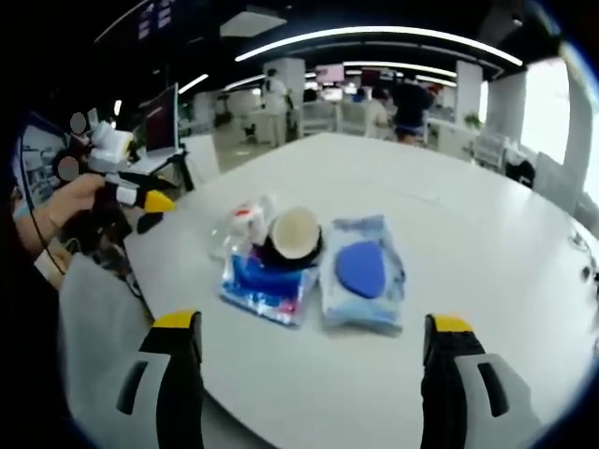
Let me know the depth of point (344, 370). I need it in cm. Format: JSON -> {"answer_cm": 18.2}
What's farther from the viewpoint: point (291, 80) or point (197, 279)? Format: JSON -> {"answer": "point (291, 80)"}
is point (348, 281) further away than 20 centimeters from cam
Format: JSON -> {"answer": true}
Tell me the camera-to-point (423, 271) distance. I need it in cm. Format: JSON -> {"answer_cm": 28.4}
